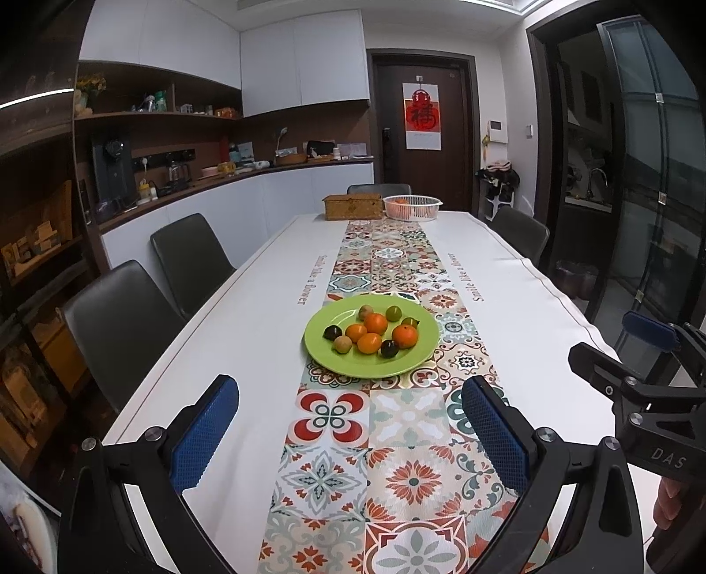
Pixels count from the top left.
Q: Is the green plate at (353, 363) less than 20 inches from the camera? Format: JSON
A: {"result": true}
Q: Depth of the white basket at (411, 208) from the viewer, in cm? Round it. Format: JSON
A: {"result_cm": 104}
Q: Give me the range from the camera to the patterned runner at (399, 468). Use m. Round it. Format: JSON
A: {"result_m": 0.25}
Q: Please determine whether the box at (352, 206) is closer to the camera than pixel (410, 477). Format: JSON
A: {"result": false}
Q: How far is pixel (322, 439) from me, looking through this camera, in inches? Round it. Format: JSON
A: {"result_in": 11}
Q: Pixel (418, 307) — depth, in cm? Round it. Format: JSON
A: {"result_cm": 48}
